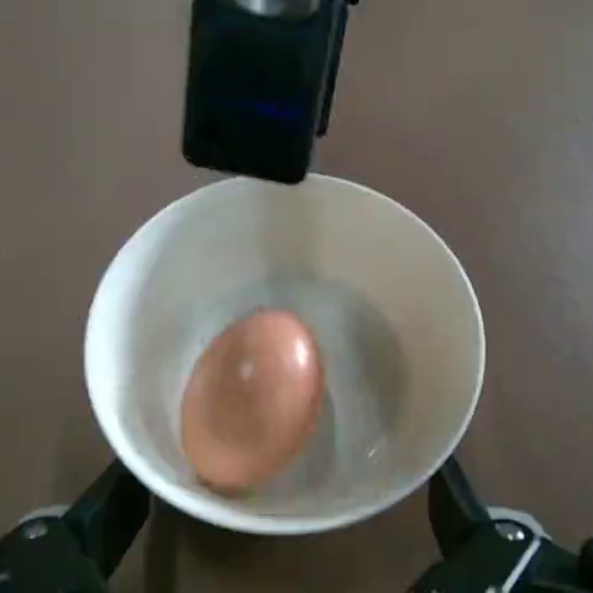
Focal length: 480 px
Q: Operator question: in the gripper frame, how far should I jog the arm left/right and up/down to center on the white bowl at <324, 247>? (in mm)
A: right by 10; up by 68
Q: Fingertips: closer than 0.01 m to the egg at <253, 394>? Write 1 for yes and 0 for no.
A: 0
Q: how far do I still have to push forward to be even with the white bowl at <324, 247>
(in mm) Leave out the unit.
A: 45
